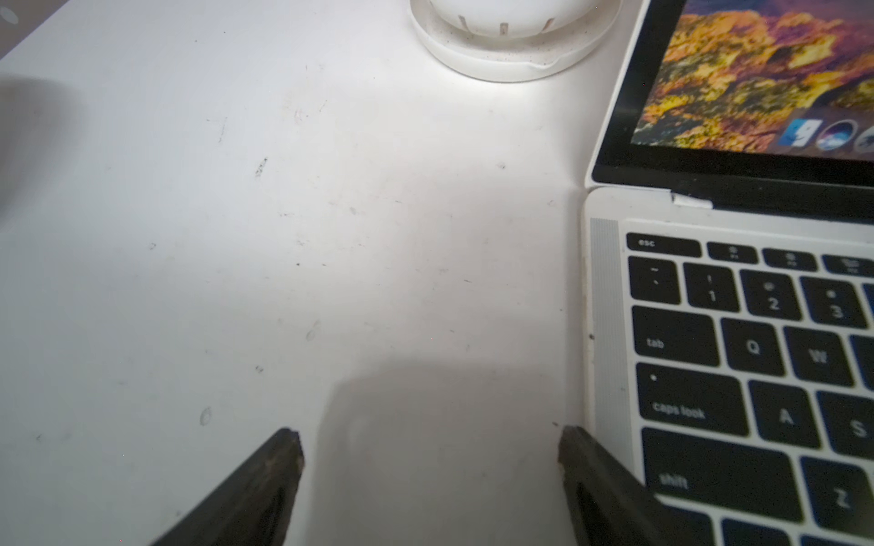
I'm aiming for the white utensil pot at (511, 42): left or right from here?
Right
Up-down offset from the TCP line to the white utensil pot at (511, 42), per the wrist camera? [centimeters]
Up 11.3 centimeters
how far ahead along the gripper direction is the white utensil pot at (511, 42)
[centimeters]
Around 12.2 centimeters
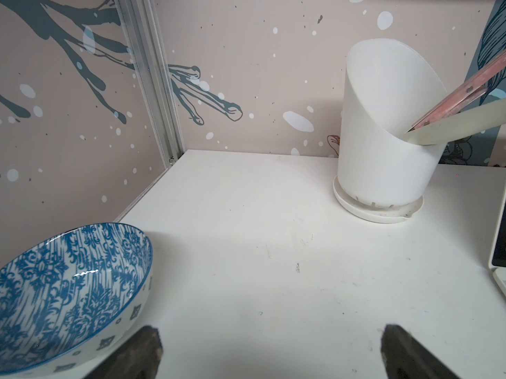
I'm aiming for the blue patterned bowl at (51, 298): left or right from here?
Left
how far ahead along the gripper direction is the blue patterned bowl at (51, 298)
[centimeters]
Around 8.2 centimeters
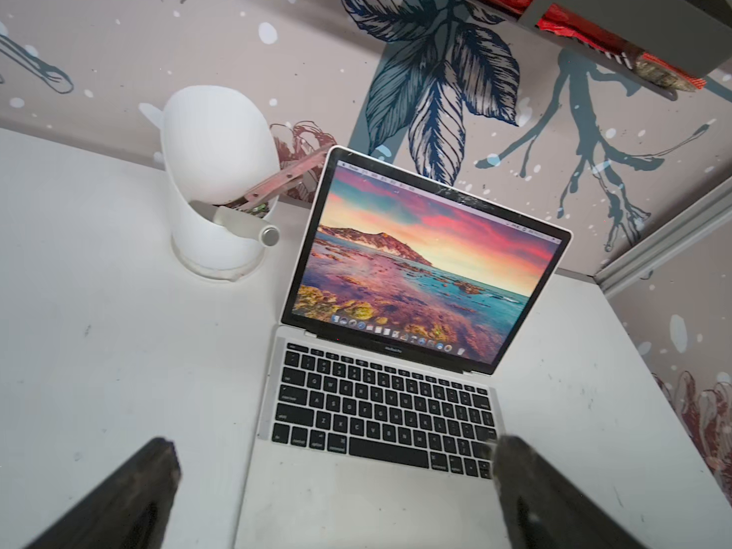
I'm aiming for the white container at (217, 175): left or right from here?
Left
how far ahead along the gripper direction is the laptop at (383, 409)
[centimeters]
Around 21.1 centimeters
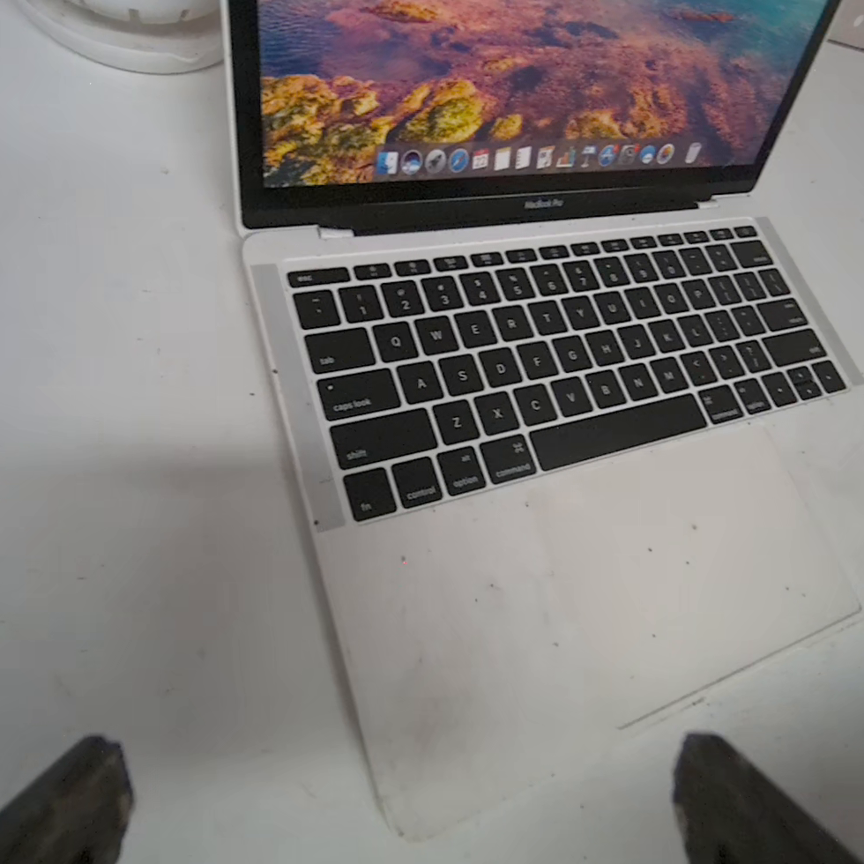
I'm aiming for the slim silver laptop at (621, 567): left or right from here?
Right
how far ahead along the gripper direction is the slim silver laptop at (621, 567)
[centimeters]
Around 12.6 centimeters
